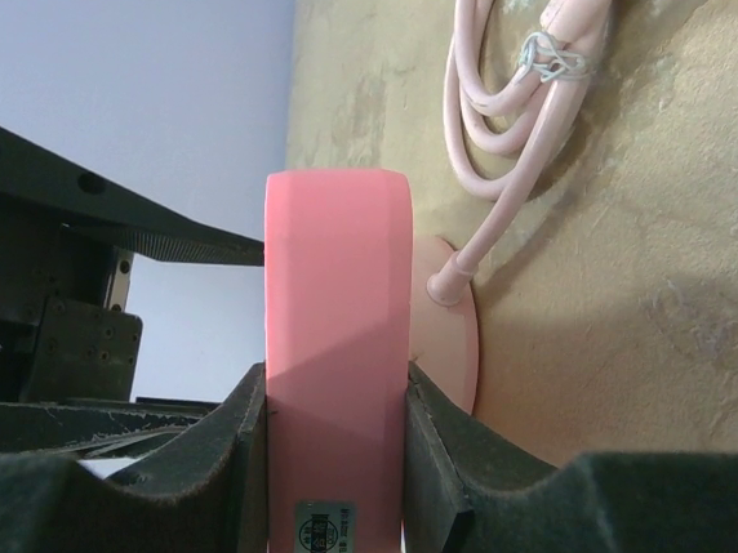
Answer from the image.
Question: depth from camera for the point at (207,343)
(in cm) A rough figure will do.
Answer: approximately 70 cm

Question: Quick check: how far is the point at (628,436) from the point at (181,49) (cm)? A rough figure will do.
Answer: approximately 70 cm

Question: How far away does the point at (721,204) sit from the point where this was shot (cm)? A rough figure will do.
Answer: approximately 12 cm

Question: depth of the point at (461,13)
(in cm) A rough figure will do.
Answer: approximately 22 cm

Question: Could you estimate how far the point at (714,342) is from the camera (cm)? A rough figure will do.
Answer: approximately 12 cm

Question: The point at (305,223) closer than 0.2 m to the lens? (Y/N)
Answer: Y

